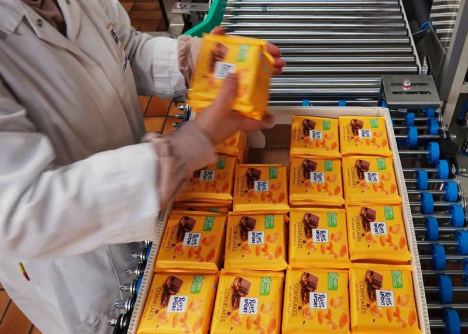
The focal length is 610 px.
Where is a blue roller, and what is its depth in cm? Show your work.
Position in the image: (444, 289)
Edge pixels: (442, 275), (446, 303)
Span in pixels = √((446 - 442)² + (303 - 275)²) = 28 px
True span ≈ 4.1 cm
Depth = focal length · true span / span in pixels = 610 · 4.1 / 28 = 89.3 cm
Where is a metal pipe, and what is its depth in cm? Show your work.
Position in the image: (312, 26)
Edge pixels: (221, 26), (403, 26)
Span in pixels = 403 - 221 = 182 px
True span ≈ 38.6 cm
Depth = focal length · true span / span in pixels = 610 · 38.6 / 182 = 129.4 cm
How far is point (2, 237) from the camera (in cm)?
70.4
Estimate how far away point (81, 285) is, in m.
0.952
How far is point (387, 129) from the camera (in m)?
1.017
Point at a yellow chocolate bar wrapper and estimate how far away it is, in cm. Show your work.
Position in the image: (229, 62)
Edge pixels: (197, 64), (269, 83)
Span in pixels = √((269 - 197)² + (83 - 64)²) = 74 px
True span ≈ 10.3 cm
Depth = focal length · true span / span in pixels = 610 · 10.3 / 74 = 84.9 cm
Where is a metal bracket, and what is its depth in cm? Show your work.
Position in the image: (409, 91)
Edge pixels: (380, 88), (438, 95)
Span in pixels = √((438 - 380)² + (95 - 88)²) = 58 px
True span ≈ 10.5 cm
Depth = focal length · true span / span in pixels = 610 · 10.5 / 58 = 110.4 cm
